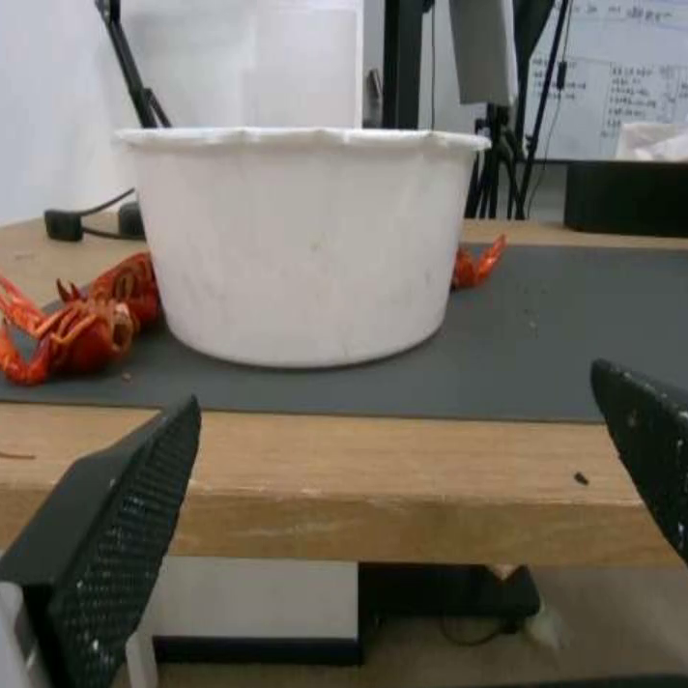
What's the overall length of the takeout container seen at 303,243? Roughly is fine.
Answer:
17 cm.
